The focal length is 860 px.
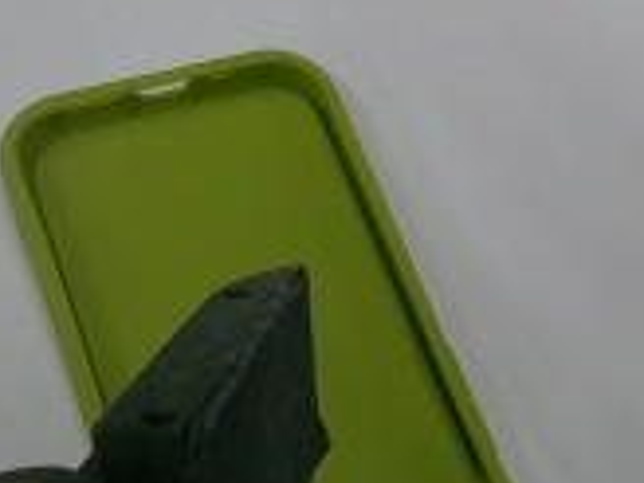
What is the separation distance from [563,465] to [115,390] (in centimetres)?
10.0

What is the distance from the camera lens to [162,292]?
197 mm

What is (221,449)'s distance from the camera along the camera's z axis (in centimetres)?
7.7

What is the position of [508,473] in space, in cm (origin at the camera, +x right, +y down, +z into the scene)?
(4.3, 5.3, 19.1)

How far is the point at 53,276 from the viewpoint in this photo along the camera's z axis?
189mm

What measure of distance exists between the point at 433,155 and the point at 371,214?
2.8 cm

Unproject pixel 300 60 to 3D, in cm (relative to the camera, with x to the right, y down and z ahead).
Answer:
(-0.4, -4.4, 21.7)

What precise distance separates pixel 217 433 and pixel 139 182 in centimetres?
13.7

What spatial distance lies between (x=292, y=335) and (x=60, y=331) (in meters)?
0.10

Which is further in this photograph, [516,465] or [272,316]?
[516,465]

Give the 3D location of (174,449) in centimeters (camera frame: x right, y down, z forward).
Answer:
(-1.1, 1.7, 7.1)

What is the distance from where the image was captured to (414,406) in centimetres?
19.1

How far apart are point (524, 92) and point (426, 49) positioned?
0.03 m

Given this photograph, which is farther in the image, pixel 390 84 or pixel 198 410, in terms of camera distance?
pixel 390 84

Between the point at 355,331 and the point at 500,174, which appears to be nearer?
the point at 355,331

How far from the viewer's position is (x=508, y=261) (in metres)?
0.21

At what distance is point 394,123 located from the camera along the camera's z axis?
0.23 meters

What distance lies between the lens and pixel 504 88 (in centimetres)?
23.4

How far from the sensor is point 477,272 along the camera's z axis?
0.21 metres

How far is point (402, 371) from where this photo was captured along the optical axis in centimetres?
19.4

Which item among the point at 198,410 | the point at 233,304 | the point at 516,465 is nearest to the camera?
the point at 198,410

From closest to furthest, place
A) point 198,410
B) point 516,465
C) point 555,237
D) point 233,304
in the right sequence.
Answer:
1. point 198,410
2. point 233,304
3. point 516,465
4. point 555,237

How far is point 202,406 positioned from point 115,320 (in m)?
0.12
